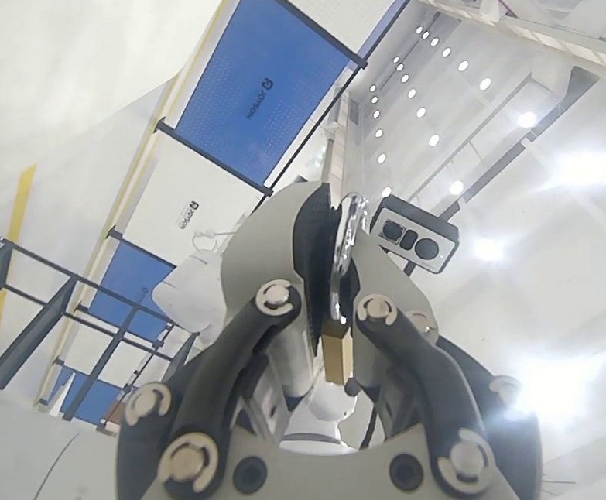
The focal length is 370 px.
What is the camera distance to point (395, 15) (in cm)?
242.9

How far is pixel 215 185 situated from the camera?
357.2 centimetres

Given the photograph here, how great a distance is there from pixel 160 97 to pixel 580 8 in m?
6.101

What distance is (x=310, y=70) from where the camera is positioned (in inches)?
109.11

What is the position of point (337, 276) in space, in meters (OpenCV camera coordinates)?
(0.011, 0.008, 0.117)

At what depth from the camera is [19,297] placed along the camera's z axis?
8.619 ft

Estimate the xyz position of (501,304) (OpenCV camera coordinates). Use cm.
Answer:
(302.2, 84.8, 542.5)

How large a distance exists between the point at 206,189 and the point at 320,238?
3674 millimetres

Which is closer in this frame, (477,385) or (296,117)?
(477,385)

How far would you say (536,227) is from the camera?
17.325 ft

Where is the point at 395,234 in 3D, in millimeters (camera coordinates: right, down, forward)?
(69, -11, 273)

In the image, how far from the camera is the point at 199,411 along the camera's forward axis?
2.86 inches

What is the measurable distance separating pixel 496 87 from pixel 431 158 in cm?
175.5

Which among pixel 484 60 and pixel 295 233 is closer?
pixel 295 233

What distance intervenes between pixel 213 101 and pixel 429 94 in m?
6.072

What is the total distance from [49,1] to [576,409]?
635.5cm

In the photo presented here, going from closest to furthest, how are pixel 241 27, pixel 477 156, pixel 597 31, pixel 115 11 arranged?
pixel 115 11 → pixel 241 27 → pixel 597 31 → pixel 477 156

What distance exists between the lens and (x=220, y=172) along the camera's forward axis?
347.9 cm

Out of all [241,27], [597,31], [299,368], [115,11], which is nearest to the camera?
[299,368]

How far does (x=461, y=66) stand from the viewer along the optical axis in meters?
7.075

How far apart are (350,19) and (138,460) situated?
2981mm

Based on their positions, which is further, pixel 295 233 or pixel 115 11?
pixel 115 11

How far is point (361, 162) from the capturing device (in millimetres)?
8521
